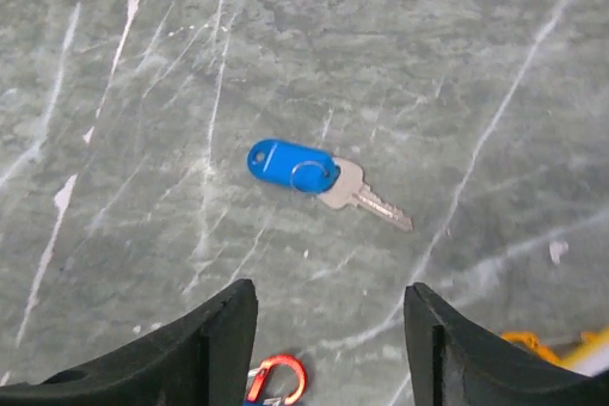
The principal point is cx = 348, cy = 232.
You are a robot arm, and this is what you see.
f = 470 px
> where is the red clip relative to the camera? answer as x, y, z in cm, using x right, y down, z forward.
[-4.1, 6.6, 22.0]
